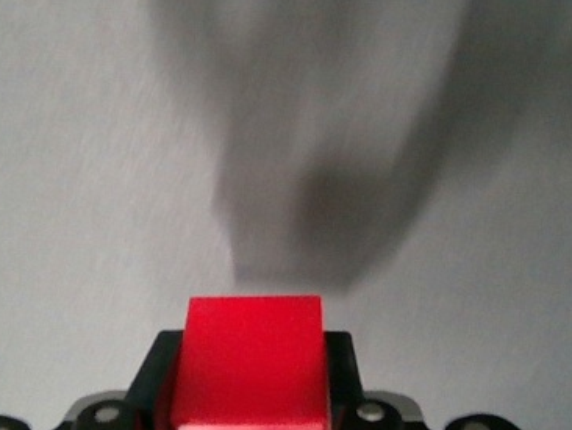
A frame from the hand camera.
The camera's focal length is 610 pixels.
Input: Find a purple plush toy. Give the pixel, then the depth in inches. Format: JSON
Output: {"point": null, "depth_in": null}
Input: From where the camera is, is the spot at pixel column 269, row 64 the more distant one compared to the spot at pixel column 218, row 279? Format: JSON
Output: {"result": false}
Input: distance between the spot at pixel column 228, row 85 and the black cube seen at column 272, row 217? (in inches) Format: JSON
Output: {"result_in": null}
Input: From the camera, how far is the spot at pixel column 525, row 186? (in inches) Format: JSON
Output: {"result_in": 6.2}
Input: Locate the red cube and estimate the distance from the camera (inches). Format: JSON
Output: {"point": [252, 385], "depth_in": 5.4}
